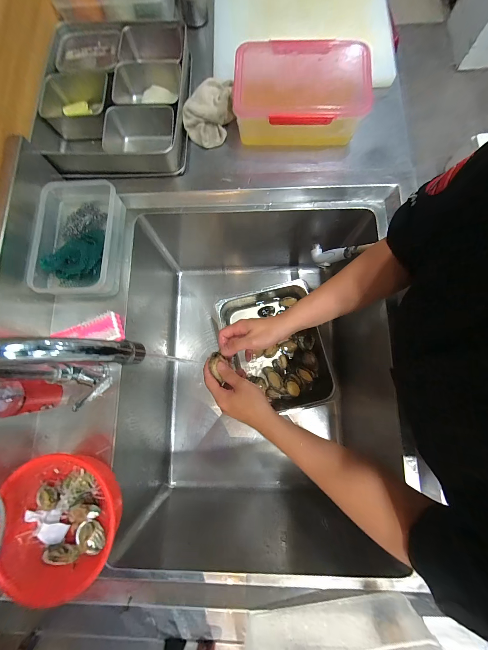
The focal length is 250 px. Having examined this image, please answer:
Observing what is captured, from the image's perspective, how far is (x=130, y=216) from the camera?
533 mm

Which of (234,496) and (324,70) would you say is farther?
(234,496)

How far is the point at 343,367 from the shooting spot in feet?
2.784

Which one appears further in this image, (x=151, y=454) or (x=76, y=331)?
(x=151, y=454)

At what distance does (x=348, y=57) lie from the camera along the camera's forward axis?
477 mm

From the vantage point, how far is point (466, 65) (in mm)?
1481

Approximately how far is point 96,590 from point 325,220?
0.798m

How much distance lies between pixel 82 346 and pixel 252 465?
0.655 m

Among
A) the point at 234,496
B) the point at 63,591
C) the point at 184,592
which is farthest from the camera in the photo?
the point at 234,496

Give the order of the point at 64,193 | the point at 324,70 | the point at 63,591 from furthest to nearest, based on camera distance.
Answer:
the point at 64,193
the point at 324,70
the point at 63,591

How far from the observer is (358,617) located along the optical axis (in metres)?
0.357

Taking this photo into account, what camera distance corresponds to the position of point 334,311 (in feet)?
1.309

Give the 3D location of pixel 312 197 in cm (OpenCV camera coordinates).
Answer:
(14.3, -26.5, 51.3)

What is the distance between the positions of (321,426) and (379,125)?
1.214 meters

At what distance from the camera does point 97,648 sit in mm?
378

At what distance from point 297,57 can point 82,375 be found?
28.40 inches

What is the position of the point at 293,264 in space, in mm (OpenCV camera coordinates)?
(158, -192, 786)

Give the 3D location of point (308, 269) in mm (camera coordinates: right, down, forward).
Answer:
(206, -178, 789)

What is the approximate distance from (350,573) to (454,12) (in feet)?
9.156

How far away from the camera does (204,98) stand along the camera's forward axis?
53.3 centimetres

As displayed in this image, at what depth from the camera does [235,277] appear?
0.812 metres

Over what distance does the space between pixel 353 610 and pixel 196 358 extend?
592 millimetres
